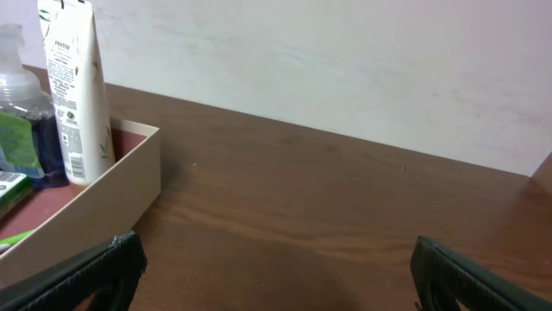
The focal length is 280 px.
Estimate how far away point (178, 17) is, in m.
0.54
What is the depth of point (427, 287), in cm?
8.5
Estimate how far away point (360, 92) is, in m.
0.57
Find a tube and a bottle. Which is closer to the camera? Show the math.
Tube: pixel (75, 74), depth ≈ 24.6 cm
Bottle: pixel (31, 156), depth ≈ 29.8 cm
Compare the depths: 24.6 < 29.8
Answer: tube
